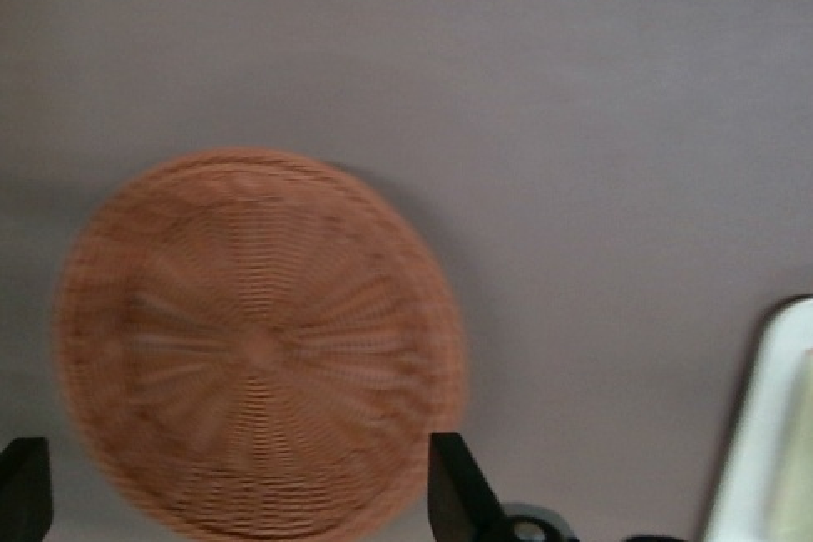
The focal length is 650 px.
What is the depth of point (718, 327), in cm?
44.3
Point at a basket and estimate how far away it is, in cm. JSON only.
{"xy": [261, 350], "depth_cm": 49.0}
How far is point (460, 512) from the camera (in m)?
0.116
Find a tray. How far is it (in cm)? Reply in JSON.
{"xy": [772, 450], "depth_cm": 44.7}
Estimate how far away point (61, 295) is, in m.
0.463
